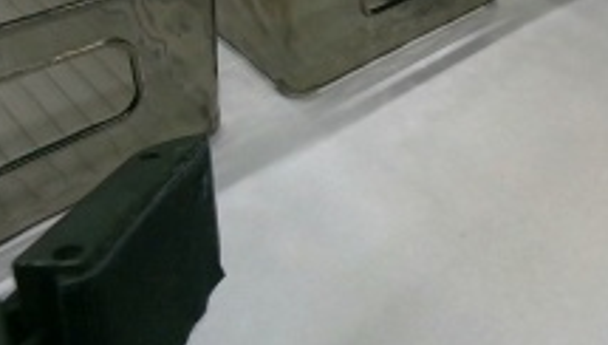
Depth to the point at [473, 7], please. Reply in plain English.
31.5cm or so.

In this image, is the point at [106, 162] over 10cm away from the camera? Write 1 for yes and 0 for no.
1

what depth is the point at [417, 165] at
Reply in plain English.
I'd say 24.5cm.

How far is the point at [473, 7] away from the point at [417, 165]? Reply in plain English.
My estimate is 11.9cm.

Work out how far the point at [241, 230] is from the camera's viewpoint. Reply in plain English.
Estimated at 22.1cm.

